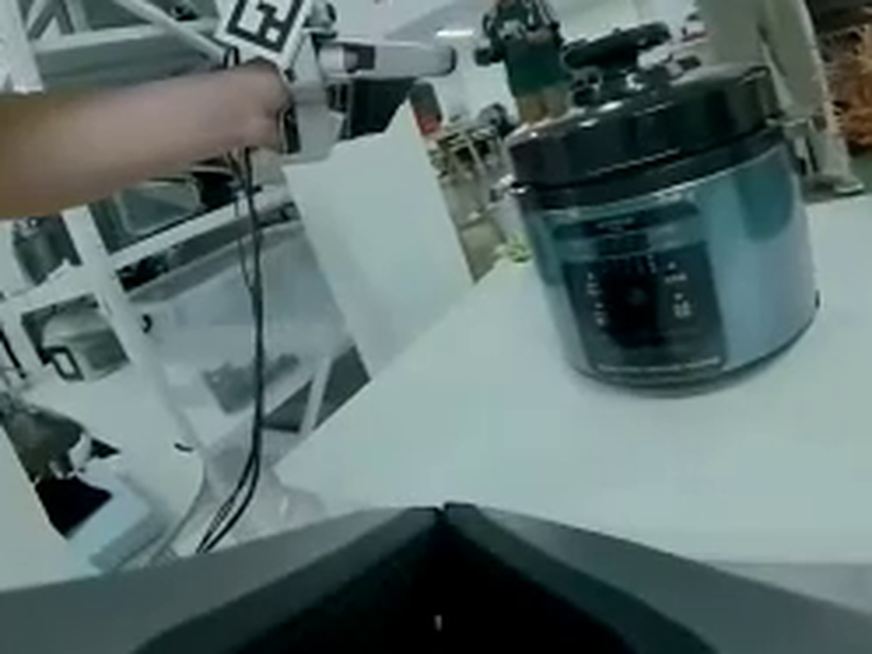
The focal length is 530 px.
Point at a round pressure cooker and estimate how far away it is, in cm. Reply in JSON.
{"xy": [663, 215], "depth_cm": 34.5}
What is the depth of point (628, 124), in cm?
35.0
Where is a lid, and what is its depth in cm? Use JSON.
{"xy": [653, 127], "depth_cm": 34.3}
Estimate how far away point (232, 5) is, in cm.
37.7
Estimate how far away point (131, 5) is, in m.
0.91
